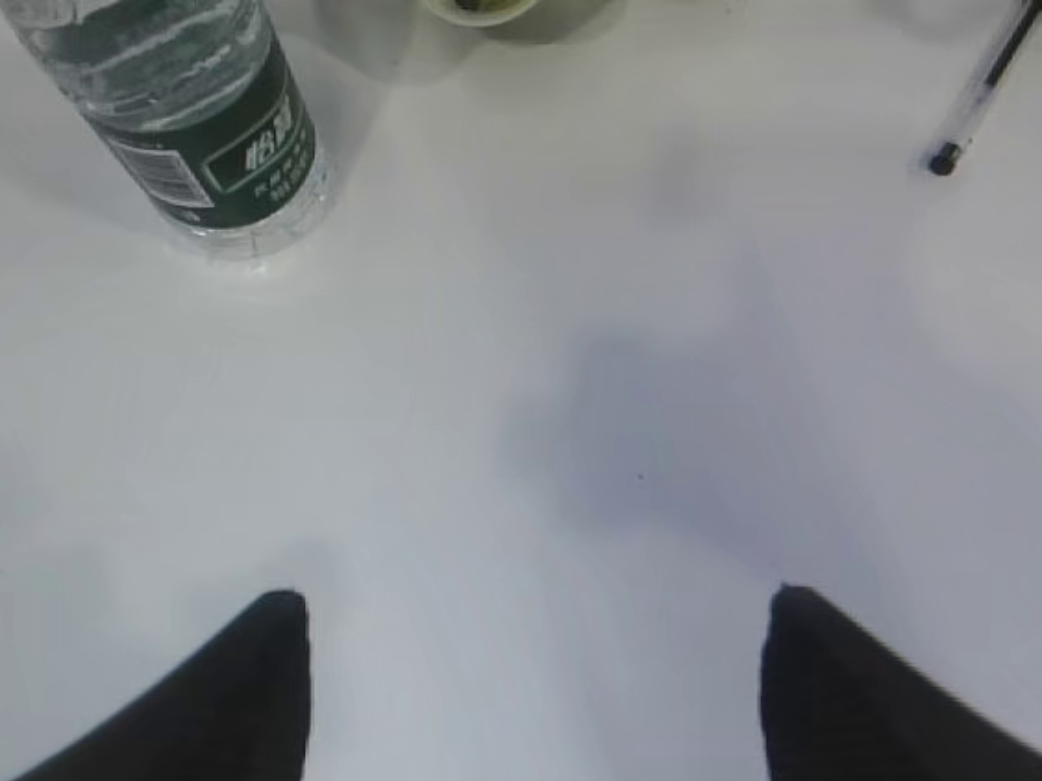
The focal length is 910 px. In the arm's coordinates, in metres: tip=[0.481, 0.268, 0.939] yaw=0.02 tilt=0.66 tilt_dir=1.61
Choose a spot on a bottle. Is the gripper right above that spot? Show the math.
Bottle: pixel (186, 87)
Where the gripper would land: (533, 675)
Error right in the picture ≈ -0.088 m
Error up in the picture ≈ 0.141 m
Picture right, in the arm's axes = (cos(yaw), sin(yaw)) = (cos(0.02), sin(0.02)) = (1.000, 0.020)
Picture up, in the arm's axes = (-sin(yaw), cos(yaw)) = (-0.020, 1.000)
Move = error right · picture right + error up · picture up = -0.088 · (1.000, 0.020) + 0.141 · (-0.020, 1.000) = (-0.091, 0.139) m
Target = tip + move = (0.481, 0.268) + (-0.091, 0.139) = (0.390, 0.407) m
Distance to move = √((-0.091)² + 0.139²) = 0.166 m
Lined up (within 0.02 m)? 0.166 ≥ 0.02, so no
